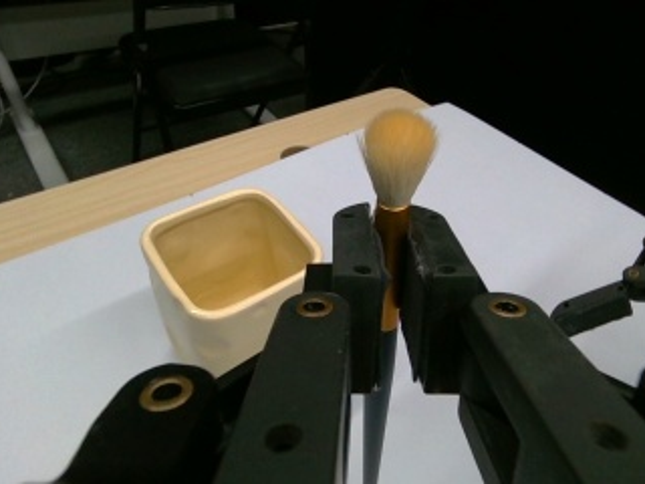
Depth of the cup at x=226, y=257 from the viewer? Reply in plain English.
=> The range from the camera to the cup at x=226, y=257 is 305 mm.
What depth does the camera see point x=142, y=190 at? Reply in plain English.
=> The estimated depth of point x=142, y=190 from the camera is 464 mm.
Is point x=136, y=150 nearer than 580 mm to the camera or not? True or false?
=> False.
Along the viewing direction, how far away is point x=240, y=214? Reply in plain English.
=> The z-distance from the camera to point x=240, y=214 is 286 mm.
